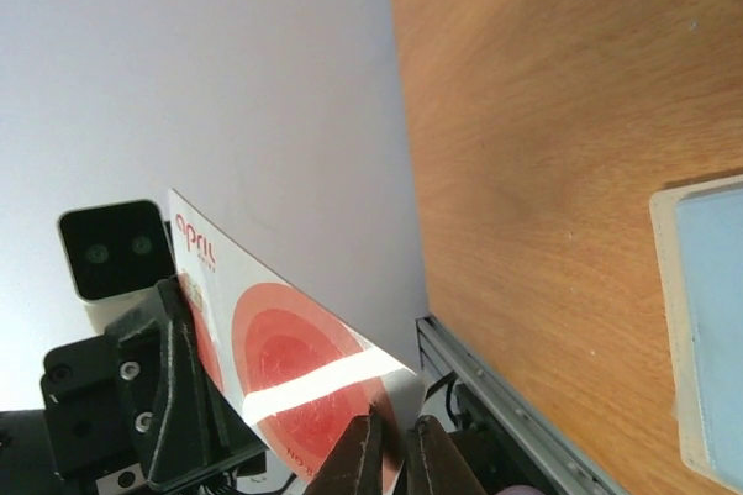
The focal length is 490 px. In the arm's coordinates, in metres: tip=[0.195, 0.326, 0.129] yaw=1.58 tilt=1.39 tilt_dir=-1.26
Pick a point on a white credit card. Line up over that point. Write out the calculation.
White credit card: at (289, 366)
Spot straight below the gripper: (394, 441)
Offset right in the image ≈ -0.023 m
Offset up in the image ≈ -0.001 m
Image right, in the arm's axes = (cos(yaw), sin(yaw)) = (cos(1.58), sin(1.58)) = (-0.009, 1.000)
Image up, in the arm's axes = (-sin(yaw), cos(yaw)) = (-1.000, -0.009)
Move = offset right * image right + offset up * image up = -0.023 * (-0.009, 1.000) + (-0.001) * (-1.000, -0.009) = (0.001, -0.023) m
Target = tip + move = (0.195, 0.326) + (0.001, -0.023) = (0.196, 0.303) m
Distance to move = sqrt(0.001^2 + (-0.023)^2) = 0.023 m
Lined up already (within 0.02 m)? 0.023 >= 0.02, so no
